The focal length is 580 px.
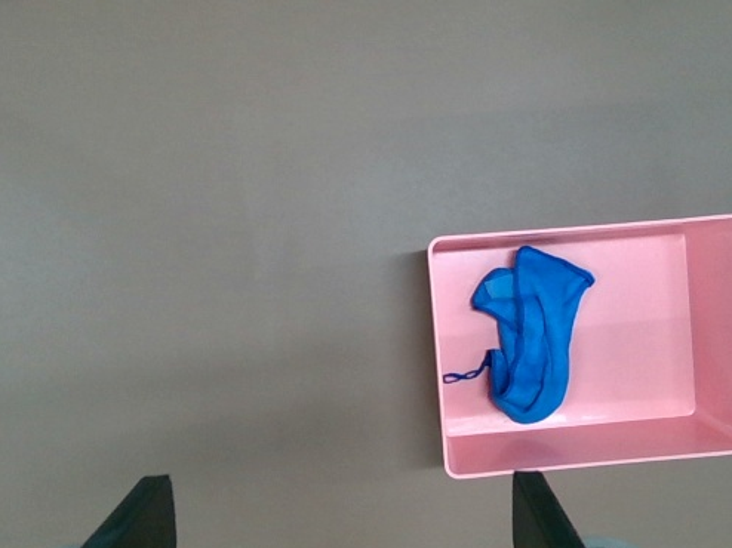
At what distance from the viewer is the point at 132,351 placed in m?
0.666

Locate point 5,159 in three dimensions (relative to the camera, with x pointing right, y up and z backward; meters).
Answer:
(-0.413, 0.131, -0.662)

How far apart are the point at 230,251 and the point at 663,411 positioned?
0.535 meters

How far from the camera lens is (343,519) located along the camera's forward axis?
668 mm

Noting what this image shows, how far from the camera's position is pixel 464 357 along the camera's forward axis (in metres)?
0.658

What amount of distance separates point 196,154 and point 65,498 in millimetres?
428

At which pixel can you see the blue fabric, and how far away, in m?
(535,332), 0.624 m

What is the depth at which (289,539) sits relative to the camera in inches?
26.37

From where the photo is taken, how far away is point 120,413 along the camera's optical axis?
0.668 metres

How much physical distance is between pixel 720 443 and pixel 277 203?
542 mm

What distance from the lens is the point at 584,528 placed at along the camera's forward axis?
664 mm

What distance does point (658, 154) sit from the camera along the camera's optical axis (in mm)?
649

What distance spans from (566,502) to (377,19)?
1.973 feet

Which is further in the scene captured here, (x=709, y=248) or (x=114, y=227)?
(x=114, y=227)

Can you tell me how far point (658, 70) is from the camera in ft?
2.121

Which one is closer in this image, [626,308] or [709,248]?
[709,248]

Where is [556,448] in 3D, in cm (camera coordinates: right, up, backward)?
(20.5, -18.7, -60.9)

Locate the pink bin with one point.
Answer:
(711, 348)
